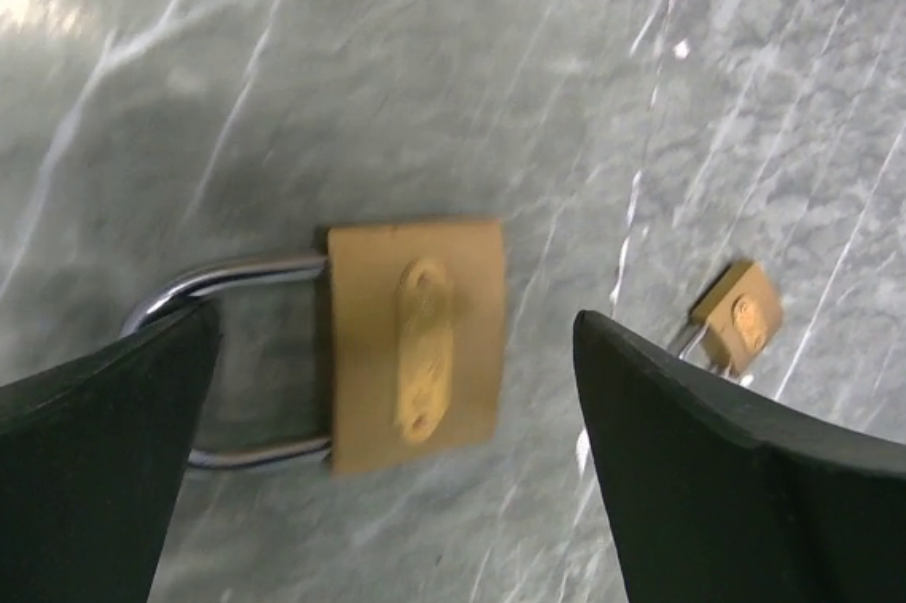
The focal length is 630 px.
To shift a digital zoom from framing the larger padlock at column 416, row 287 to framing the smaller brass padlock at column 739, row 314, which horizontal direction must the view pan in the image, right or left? Right
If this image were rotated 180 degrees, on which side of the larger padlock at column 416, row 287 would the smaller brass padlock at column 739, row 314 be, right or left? Left
